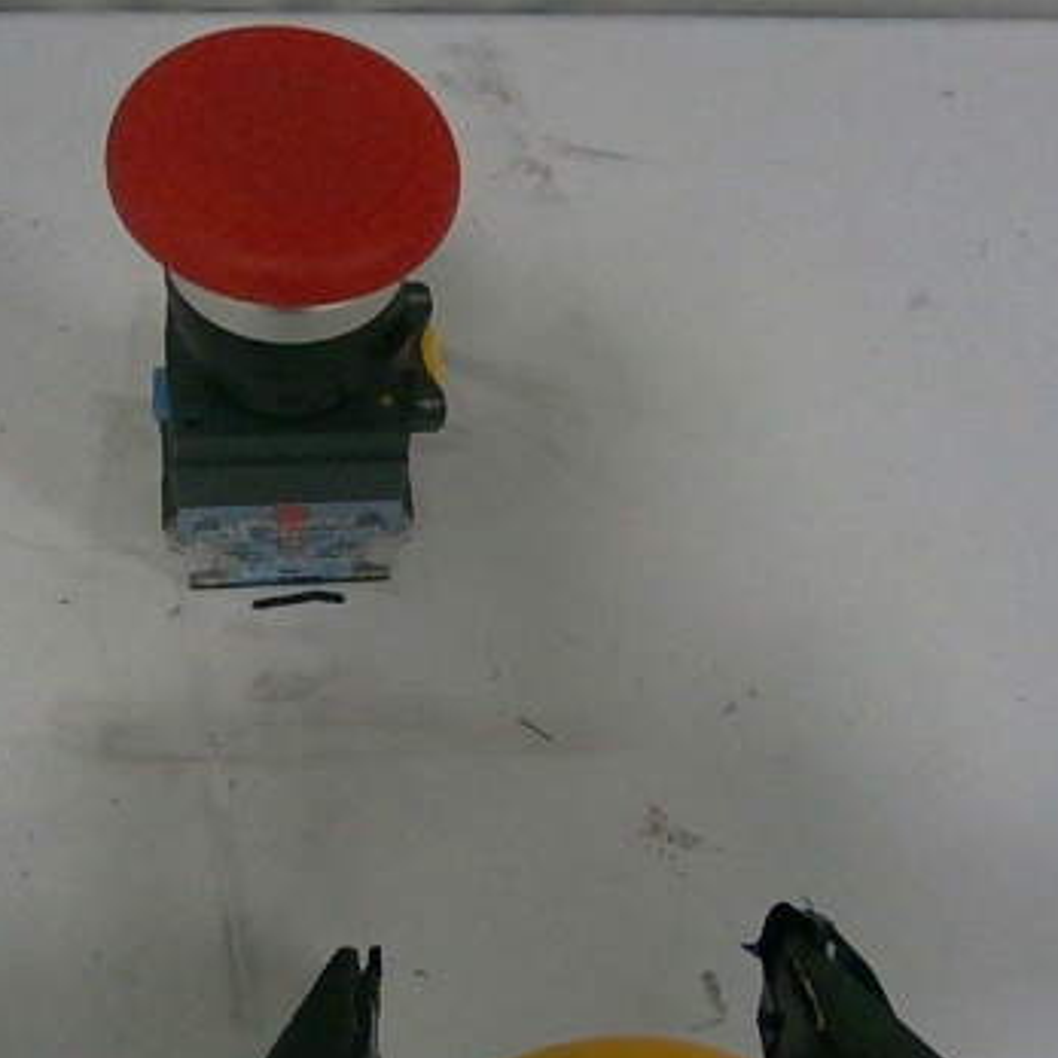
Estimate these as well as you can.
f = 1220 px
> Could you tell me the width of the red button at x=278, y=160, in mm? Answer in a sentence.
Measured across, the red button at x=278, y=160 comes to 38 mm.
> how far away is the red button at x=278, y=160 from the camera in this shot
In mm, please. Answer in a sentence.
The red button at x=278, y=160 appears at a camera distance of 132 mm.
